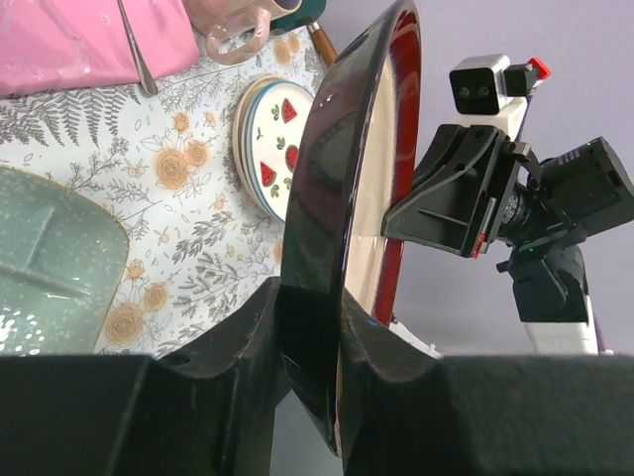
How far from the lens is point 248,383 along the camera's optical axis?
0.248ft

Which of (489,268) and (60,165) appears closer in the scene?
(60,165)

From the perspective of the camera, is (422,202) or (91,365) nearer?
(91,365)

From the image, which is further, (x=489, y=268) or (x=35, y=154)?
(x=489, y=268)

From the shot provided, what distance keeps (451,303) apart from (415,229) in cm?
57.9

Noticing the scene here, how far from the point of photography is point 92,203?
1.068 ft

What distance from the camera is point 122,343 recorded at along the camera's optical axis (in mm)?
385

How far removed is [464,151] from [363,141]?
217 millimetres

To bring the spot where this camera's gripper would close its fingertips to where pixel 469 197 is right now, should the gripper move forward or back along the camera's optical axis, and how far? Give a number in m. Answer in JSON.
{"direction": "forward", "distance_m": 0.148}

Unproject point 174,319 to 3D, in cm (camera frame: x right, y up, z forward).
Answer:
(-15.1, -8.8, 43.6)

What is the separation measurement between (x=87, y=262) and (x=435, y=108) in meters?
0.57

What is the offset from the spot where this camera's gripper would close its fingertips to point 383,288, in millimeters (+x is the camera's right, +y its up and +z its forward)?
(55, -15, 131)

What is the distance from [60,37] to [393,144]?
0.967 ft

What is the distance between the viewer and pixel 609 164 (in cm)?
30.0

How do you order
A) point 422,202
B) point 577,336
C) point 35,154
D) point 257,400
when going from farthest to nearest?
1. point 577,336
2. point 35,154
3. point 422,202
4. point 257,400

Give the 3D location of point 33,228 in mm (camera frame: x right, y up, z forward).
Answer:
(-215, 10, 299)

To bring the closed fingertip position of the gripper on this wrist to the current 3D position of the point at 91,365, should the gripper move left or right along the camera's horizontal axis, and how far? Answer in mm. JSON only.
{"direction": "left", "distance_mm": 18}

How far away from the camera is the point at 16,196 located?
0.29 m

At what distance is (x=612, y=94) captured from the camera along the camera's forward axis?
528 millimetres

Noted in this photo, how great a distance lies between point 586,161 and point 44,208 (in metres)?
0.44

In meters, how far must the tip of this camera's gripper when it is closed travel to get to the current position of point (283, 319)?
0.03

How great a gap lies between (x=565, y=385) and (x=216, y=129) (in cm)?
49.3

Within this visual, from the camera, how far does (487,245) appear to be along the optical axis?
0.984ft

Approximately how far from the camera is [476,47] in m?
0.59

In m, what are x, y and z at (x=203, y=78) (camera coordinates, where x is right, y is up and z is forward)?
(-0.127, 0.195, 0.463)

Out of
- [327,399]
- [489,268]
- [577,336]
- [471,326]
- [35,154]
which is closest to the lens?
[327,399]

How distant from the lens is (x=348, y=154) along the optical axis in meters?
0.11
